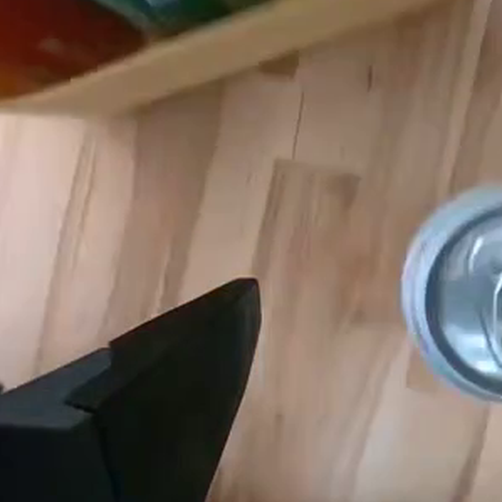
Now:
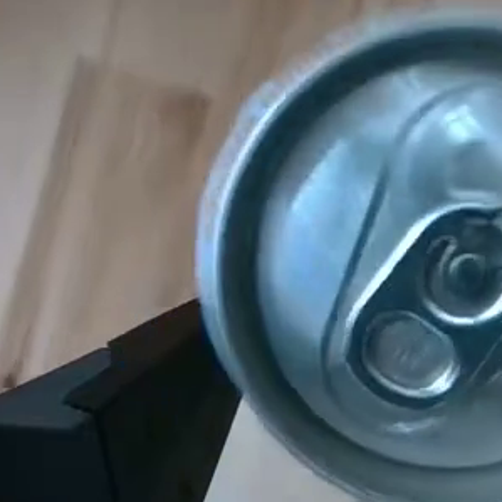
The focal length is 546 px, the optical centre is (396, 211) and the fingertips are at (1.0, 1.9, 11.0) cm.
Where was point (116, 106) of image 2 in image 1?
[300, 187]
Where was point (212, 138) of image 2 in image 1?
[362, 203]
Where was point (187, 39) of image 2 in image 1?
[342, 141]
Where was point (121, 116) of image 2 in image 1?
[303, 193]
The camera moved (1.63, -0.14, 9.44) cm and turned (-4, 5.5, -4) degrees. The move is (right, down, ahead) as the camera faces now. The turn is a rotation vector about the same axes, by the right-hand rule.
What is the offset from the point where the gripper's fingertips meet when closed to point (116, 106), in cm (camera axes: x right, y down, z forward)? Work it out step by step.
In image 1: (300, 187)
Lens distortion: small
Without the rotation = (300, 187) rotated by (4, -5.5, 4) degrees = (247, 139)
Shift in x = 247 - 116 = 131 px
Pixels from centre = 247 - 396 = -149 px
Depth = (focal length * move right - pixels from centre * move ahead) / shift = (546 * 1.63 - (-149) * 9.44) / 131 = (889.98 - (-1406.56)) / 131 = 2296.54 / 131 = 17.5 cm
Right of the camera = (x - centre x) * depth / focal length = (116 - 396) * 17.5 / 546 = -9.0 cm
Down from the camera = (y - centre y) * depth / focal length = (106 - 211) * 17.5 / 546 = -3.4 cm
Offset = (right, down, depth) - fingertips = (-9.0, -3.4, 17.5) - (1.0, 1.9, 11.0) = (-10.0, -5.3, 6.5) cm
Between the fingers? no
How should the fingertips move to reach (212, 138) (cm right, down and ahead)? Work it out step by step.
In image 1: (362, 203)
Lens distortion: small
Without the rotation = (362, 203) rotated by (4, -5.5, 4) degrees = (311, 160)
Shift in x = 311 - 212 = 99 px
Pixels from centre = 311 - 396 = -85 px
Depth = (focal length * move right - pixels from centre * move ahead) / shift = (546 * 1.63 - (-85) * 9.44) / 99 = (889.98 - (-802.4)) / 99 = 1692.38 / 99 = 17.1 cm
Right of the camera = (x - centre x) * depth / focal length = (212 - 396) * 17.1 / 546 = -5.8 cm
Down from the camera = (y - centre y) * depth / focal length = (138 - 211) * 17.1 / 546 = -2.3 cm
Offset = (right, down, depth) - fingertips = (-5.8, -2.3, 17.1) - (1.0, 1.9, 11.0) = (-6.8, -4.2, 6.1) cm
Between the fingers? no
